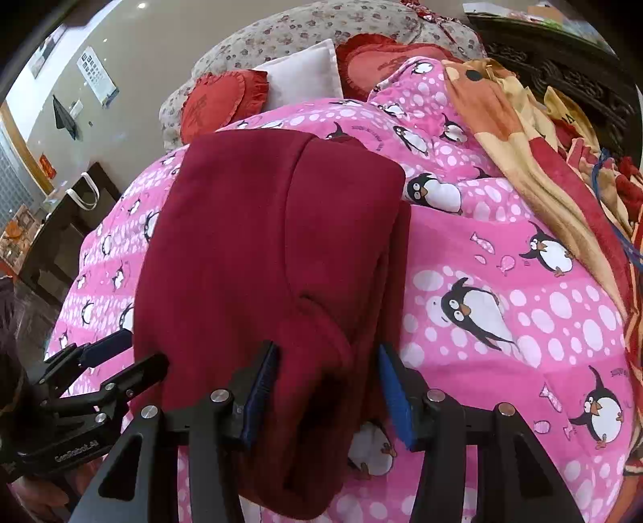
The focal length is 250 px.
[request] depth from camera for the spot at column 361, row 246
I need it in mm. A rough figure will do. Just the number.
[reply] 125
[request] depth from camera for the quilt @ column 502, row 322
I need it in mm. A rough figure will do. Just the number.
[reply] 126
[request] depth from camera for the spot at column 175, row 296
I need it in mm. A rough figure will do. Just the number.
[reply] 145
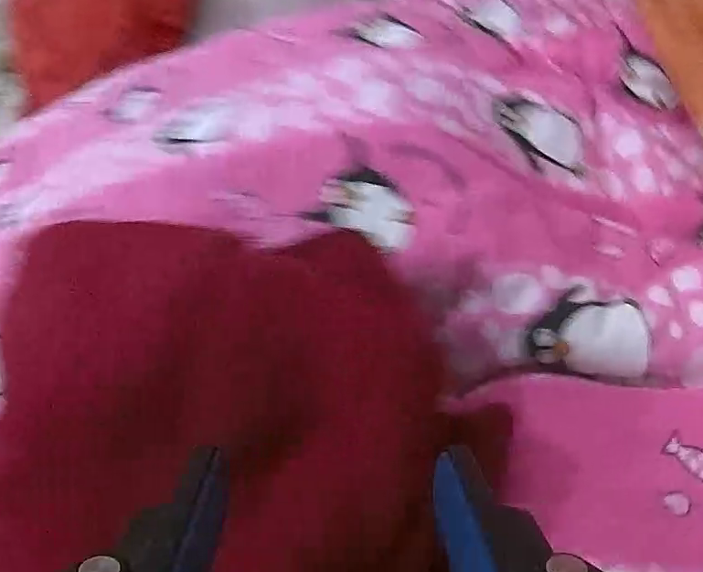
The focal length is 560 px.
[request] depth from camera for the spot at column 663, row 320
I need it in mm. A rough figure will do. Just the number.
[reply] 197
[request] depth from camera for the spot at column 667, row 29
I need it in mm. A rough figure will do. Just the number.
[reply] 222
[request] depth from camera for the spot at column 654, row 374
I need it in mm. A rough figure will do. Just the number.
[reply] 197
